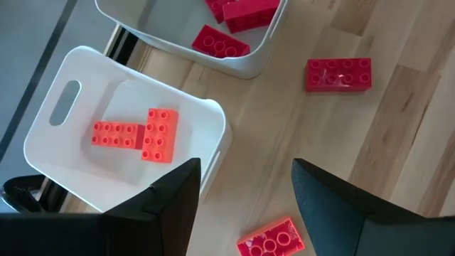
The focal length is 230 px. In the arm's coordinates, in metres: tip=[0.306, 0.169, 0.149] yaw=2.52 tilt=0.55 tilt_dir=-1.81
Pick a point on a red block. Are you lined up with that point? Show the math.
Red block: at (335, 75)
Going straight down, the gripper lands at: (270, 168)
Gap right in the image ~ 0.073 m
Gap up in the image ~ 0.096 m
Image right, in the arm's axes = (cos(yaw), sin(yaw)) = (cos(2.52), sin(2.52)) = (-0.813, 0.582)
Image up, in the arm's axes = (-sin(yaw), cos(yaw)) = (-0.582, -0.813)
Move = gap right * image right + gap up * image up = 0.073 * (-0.813, 0.582) + 0.096 * (-0.582, -0.813) = (-0.115, -0.036) m
Target = tip + move = (0.306, 0.169) + (-0.115, -0.036) = (0.191, 0.133) m
Distance to move = sqrt((-0.115)**2 + (-0.036)**2) = 0.121 m
Lined up (within 0.02 m)? 0.121 >= 0.02, so no
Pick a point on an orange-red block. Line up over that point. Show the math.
Orange-red block: at (160, 132)
Going straight down, the gripper lands at: (270, 168)
Gap right in the image ~ -0.124 m
Gap up in the image ~ 0.041 m
Image right, in the arm's axes = (cos(yaw), sin(yaw)) = (cos(2.52), sin(2.52)) = (-0.813, 0.582)
Image up, in the arm's axes = (-sin(yaw), cos(yaw)) = (-0.582, -0.813)
Move = gap right * image right + gap up * image up = -0.124 * (-0.813, 0.582) + 0.041 * (-0.582, -0.813) = (0.077, -0.106) m
Target = tip + move = (0.306, 0.169) + (0.077, -0.106) = (0.383, 0.063) m
Distance to move = sqrt(0.077**2 + (-0.106)**2) = 0.131 m
Lined up to begin with (within 0.02 m)? 0.131 >= 0.02, so no
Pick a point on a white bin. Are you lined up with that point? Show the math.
White bin: at (104, 174)
Going straight down, the gripper lands at: (270, 168)
Gap right in the image ~ -0.211 m
Gap up in the image ~ -0.008 m
Image right, in the arm's axes = (cos(yaw), sin(yaw)) = (cos(2.52), sin(2.52)) = (-0.813, 0.582)
Image up, in the arm's axes = (-sin(yaw), cos(yaw)) = (-0.582, -0.813)
Move = gap right * image right + gap up * image up = -0.211 * (-0.813, 0.582) + (-0.008) * (-0.582, -0.813) = (0.176, -0.116) m
Target = tip + move = (0.306, 0.169) + (0.176, -0.116) = (0.482, 0.053) m
Distance to move = sqrt(0.176**2 + (-0.116)**2) = 0.211 m
Lined up (within 0.02 m)? 0.211 >= 0.02, so no
